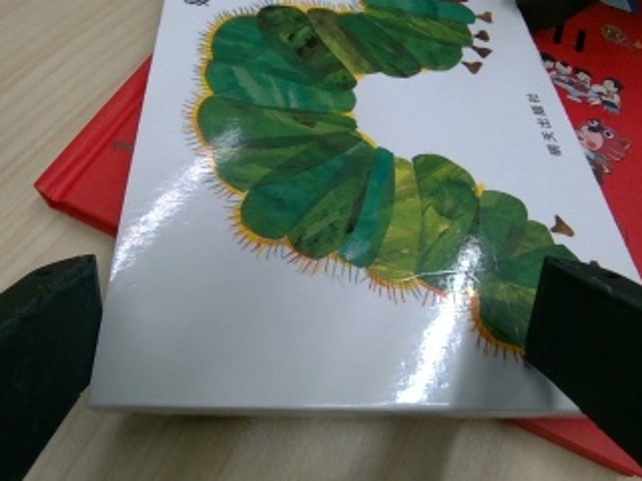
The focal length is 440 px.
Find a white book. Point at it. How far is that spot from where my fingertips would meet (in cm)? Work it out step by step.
Where the fingertips would meet: pixel (314, 269), depth ≈ 11.4 cm
White book: pixel (303, 291), depth ≈ 9.7 cm
Forward = object depth - fingertip depth = 9.7 - 11.4 = -1.7 cm
Right of the fingertips ≈ -0.4 cm
Down from the fingertips ≈ 0.4 cm
Distance = √(forward² + right² + down²) = √((-1.7)² + (-0.4)² + 0.4²) = 1.8 cm
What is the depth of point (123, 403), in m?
0.077
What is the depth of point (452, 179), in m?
0.116
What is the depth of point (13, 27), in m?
0.163
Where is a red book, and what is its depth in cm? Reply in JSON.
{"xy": [93, 159], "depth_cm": 12.7}
